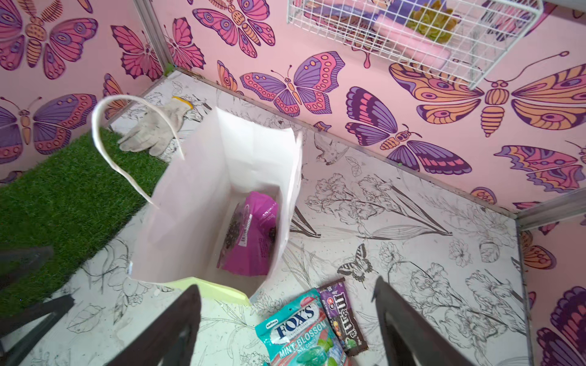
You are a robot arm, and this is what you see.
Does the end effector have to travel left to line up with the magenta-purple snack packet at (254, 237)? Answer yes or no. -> Yes
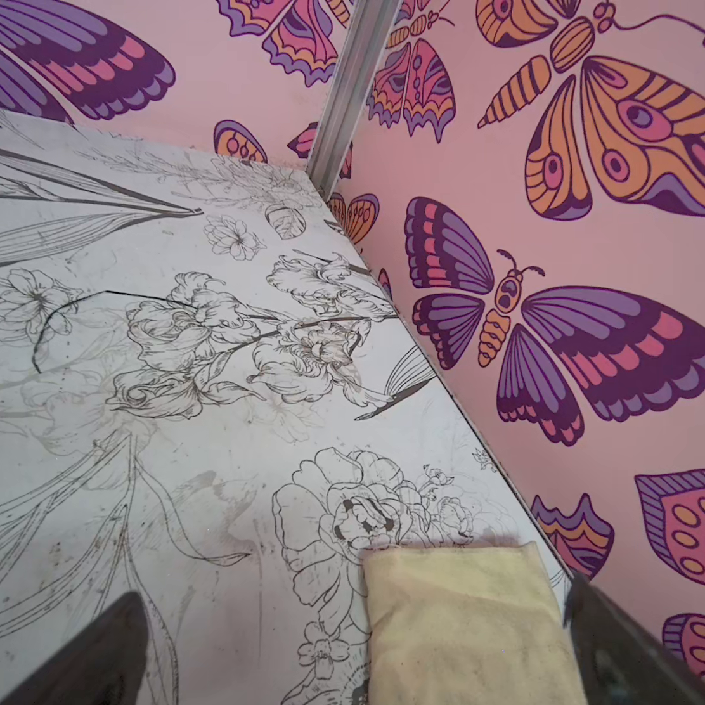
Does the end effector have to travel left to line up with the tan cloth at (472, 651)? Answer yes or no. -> No
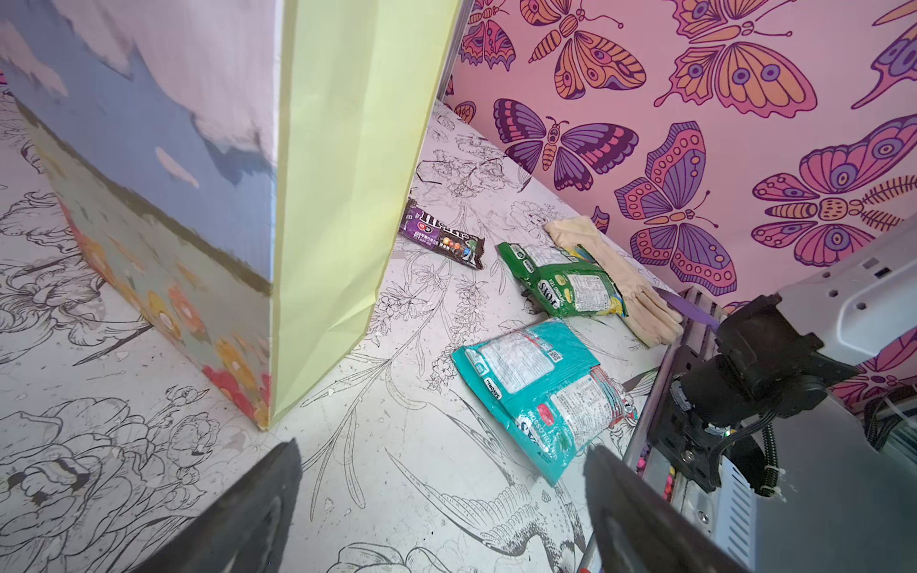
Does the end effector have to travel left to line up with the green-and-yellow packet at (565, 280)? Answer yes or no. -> No
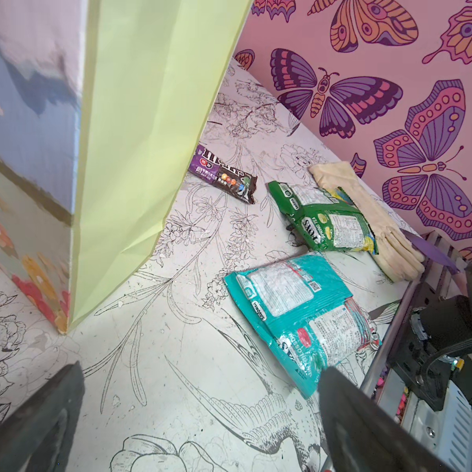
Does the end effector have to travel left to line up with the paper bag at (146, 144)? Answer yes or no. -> Yes
